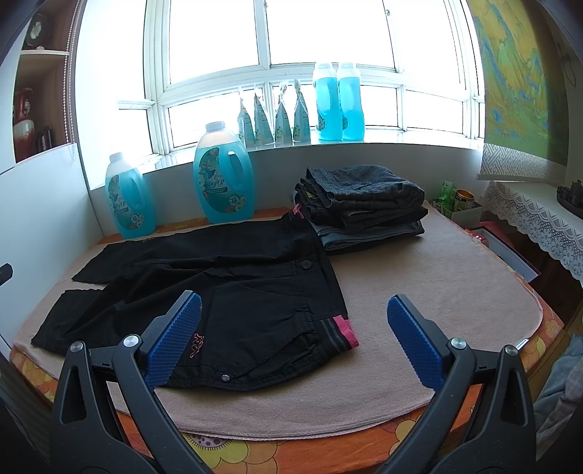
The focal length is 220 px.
From the viewpoint of this photo, point [337, 89] is 59.3 centimeters away.
Along the camera's viewing axis, point [461, 151] is 59.0 centimeters out.
Given point [337, 356] and point [399, 170], the farther one from the lens is point [399, 170].
Point [445, 126] is at a depth of 128.0 centimeters.
The distance between the camera and point [423, 393] comes out to 15.5 centimeters.
